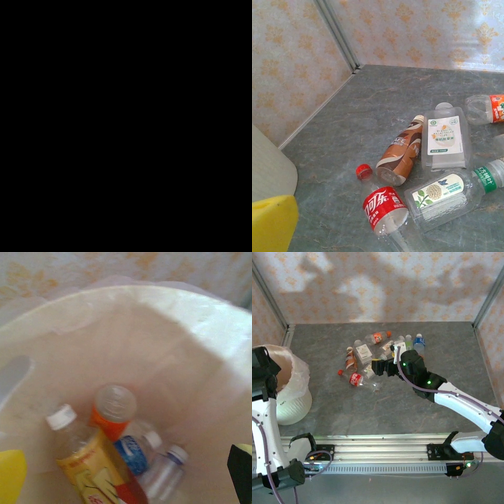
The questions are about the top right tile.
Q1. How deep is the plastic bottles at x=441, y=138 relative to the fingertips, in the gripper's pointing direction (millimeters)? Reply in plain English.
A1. The plastic bottles at x=441, y=138 lies ahead of the gripper tips, along the gripper axis, by 262mm.

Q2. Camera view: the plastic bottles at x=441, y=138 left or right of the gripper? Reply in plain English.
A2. Compared with the jaws, the plastic bottles at x=441, y=138 is off to the right.

